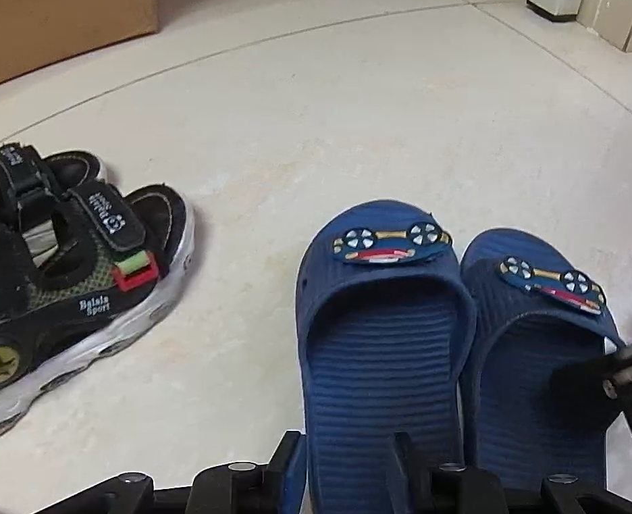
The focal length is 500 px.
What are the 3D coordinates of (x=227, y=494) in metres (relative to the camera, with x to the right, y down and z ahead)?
(-0.017, 0.043, 0.086)

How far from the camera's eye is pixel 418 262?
0.224 meters

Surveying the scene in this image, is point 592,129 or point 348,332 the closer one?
point 348,332

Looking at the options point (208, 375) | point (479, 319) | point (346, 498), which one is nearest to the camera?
point (346, 498)

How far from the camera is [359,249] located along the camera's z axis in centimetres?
23.4

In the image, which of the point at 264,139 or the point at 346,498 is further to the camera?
the point at 264,139

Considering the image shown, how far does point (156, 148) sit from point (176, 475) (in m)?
0.248

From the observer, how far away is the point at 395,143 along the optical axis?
37.0cm

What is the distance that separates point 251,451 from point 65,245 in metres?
0.144

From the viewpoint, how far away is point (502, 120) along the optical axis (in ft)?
1.297

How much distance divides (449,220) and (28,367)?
26.1 cm

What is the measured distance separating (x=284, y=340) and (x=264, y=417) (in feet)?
0.145

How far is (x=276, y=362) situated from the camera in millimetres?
258

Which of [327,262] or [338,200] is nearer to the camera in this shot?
[327,262]

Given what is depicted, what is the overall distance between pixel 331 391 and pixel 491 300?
0.272 ft

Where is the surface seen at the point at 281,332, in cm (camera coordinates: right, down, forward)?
(-1.9, 4.0, 26.9)

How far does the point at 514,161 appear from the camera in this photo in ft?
1.185

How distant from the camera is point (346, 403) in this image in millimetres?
215

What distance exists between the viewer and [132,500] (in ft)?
0.263

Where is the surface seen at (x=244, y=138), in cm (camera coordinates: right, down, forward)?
(-5.4, -9.0, 37.6)

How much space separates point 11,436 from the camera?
0.229 m

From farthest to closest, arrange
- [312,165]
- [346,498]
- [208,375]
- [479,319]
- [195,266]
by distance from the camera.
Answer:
[312,165]
[195,266]
[208,375]
[479,319]
[346,498]

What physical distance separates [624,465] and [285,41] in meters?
0.462
